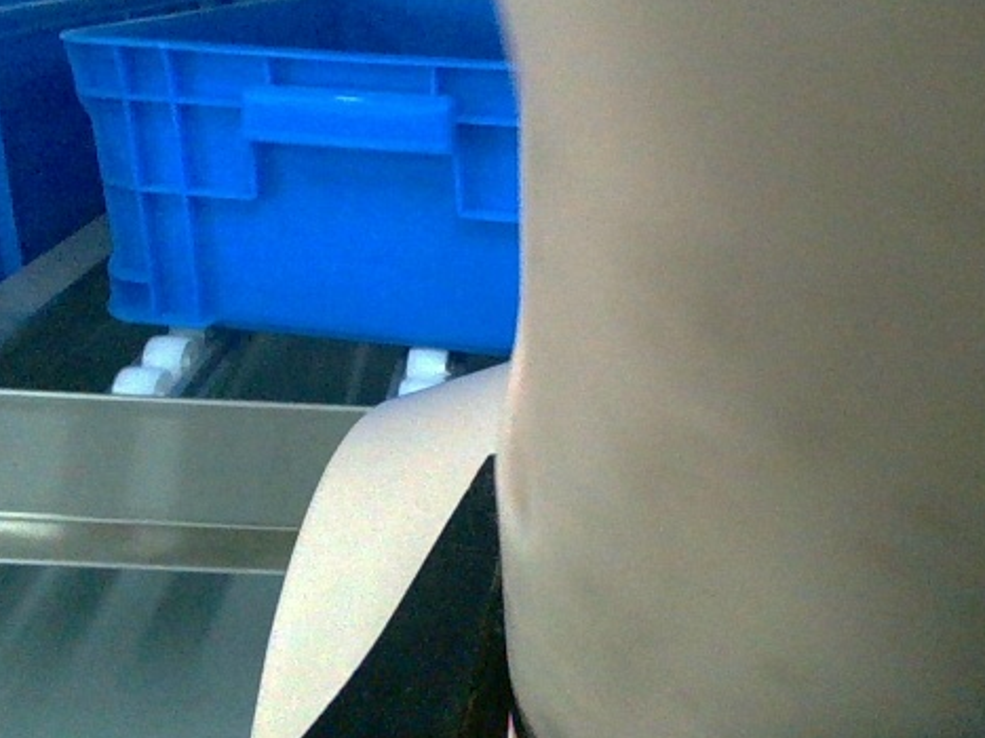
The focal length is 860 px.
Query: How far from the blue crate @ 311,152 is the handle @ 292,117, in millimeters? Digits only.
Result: 23
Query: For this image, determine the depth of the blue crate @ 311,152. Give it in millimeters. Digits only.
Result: 420
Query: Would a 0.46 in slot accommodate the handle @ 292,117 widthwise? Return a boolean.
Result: false
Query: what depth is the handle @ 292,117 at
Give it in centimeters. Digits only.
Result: 40
